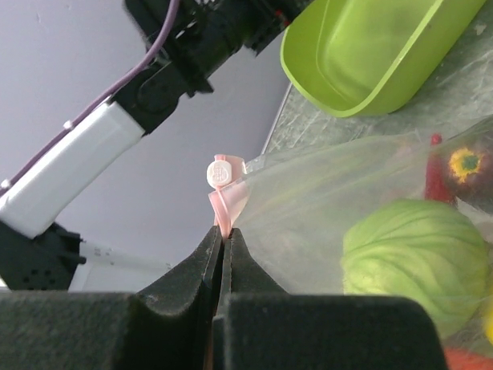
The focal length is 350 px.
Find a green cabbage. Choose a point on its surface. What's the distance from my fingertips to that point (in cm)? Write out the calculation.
Where the fingertips would meet: pixel (225, 232), depth ≈ 14.9 cm
Green cabbage: pixel (415, 246), depth ≈ 26.0 cm
Forward = object depth - fingertip depth = 26.0 - 14.9 = 11.1 cm
Right of the fingertips ≈ 13.9 cm
Down from the fingertips ≈ 2.5 cm
Straight-line distance = sqrt(forward^2 + right^2 + down^2) = sqrt(11.1^2 + 13.9^2 + 2.5^2) = 18.0 cm
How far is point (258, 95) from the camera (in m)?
0.741
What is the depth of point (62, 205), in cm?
38.9
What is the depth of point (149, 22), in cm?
35.5
